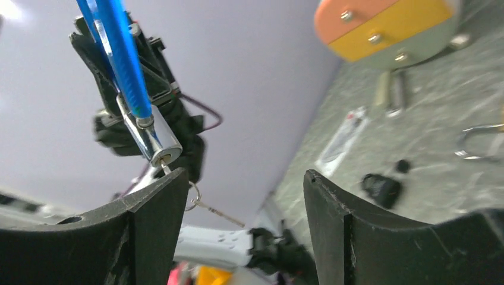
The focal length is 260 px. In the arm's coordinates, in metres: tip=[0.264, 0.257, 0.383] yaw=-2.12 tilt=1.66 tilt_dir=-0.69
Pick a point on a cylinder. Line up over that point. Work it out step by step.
Cylinder: at (156, 142)
Where the gripper would land: right of the image
Gap right in the image ≈ -0.031 m
Gap up in the image ≈ 0.026 m
Image right, in the arm's axes = (cos(yaw), sin(yaw)) = (cos(-2.12), sin(-2.12)) = (-0.522, -0.853)
Image up, in the arm's axes = (-sin(yaw), cos(yaw)) = (0.853, -0.522)
Move = gap right · image right + gap up · image up = -0.031 · (-0.522, -0.853) + 0.026 · (0.853, -0.522) = (0.038, 0.013) m
Goal = tip + move = (0.264, 0.257) + (0.038, 0.013) = (0.302, 0.270) m
Length of the move = √(0.038² + 0.013²) = 0.040 m
Lined up before moving (within 0.02 m)? 0.040 ≥ 0.02, so no
